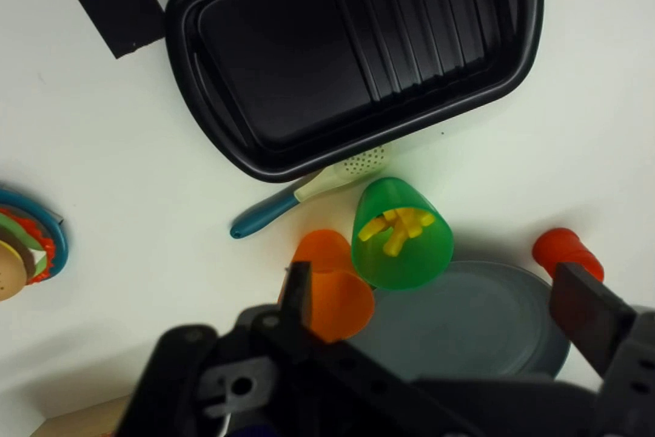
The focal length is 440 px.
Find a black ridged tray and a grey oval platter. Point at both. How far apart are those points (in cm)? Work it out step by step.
Black ridged tray: at (293, 79), depth ≈ 34.4 cm
Grey oval platter: at (456, 315), depth ≈ 47.8 cm
Difference in the image plane ≈ 26.5 cm
Depth difference = 47.8 - 34.4 = 13.4 cm
Total distance = √(difference in the image plane² + depth difference²) = √(26.5² + 13.4²) = 29.7 cm
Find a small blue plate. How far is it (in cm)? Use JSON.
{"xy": [62, 246], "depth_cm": 39.4}
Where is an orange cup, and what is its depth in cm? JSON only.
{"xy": [333, 297], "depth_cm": 41.5}
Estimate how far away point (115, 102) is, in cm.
34.7
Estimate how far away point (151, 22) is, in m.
0.32
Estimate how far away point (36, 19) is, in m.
0.32
